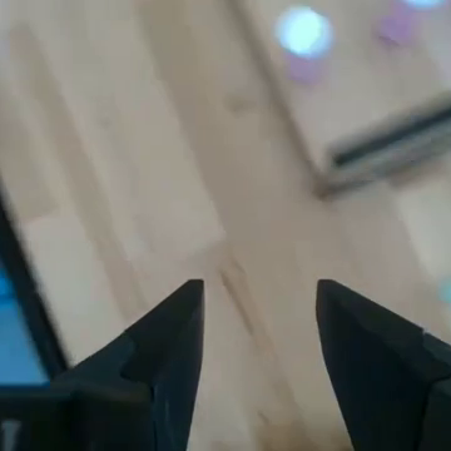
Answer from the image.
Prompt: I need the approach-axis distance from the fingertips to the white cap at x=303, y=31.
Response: 16 centimeters

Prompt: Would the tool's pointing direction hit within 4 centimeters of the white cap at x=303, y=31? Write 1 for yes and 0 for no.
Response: 0

